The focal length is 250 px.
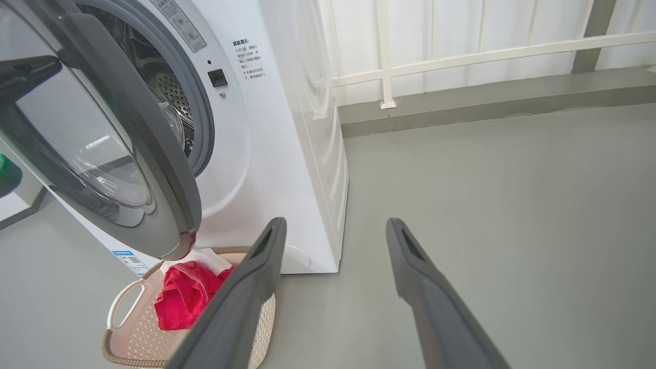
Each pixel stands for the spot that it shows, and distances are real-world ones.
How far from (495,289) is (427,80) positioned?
3.529ft

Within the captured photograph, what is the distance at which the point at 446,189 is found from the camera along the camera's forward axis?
2.530 feet

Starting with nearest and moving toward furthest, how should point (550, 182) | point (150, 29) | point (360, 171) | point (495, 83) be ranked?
1. point (150, 29)
2. point (550, 182)
3. point (360, 171)
4. point (495, 83)

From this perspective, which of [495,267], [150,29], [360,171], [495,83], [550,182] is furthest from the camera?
[495,83]

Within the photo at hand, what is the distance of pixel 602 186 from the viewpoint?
2.099 ft

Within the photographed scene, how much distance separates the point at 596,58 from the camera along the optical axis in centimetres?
102.8

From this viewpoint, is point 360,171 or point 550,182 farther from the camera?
point 360,171

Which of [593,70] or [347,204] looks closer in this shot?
[347,204]

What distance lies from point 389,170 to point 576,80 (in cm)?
95.6

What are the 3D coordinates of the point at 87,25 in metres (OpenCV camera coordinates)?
(-0.185, -0.138, 0.182)

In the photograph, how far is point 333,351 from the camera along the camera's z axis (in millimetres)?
474

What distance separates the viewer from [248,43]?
0.30 meters

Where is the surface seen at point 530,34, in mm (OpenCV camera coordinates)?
(848, -716, 1011)

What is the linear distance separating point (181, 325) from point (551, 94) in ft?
4.81

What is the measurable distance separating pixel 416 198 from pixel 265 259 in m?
0.74

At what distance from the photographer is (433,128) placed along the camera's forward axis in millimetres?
1111

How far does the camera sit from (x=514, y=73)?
3.760 feet

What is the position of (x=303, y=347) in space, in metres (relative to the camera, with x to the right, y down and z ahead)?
(-0.049, 0.280, 0.492)

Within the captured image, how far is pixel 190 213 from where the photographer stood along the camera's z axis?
296 millimetres

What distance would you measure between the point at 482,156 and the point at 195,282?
0.93 metres

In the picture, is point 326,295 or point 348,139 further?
point 348,139

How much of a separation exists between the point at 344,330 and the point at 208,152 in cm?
42.2

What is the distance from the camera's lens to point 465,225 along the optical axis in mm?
644
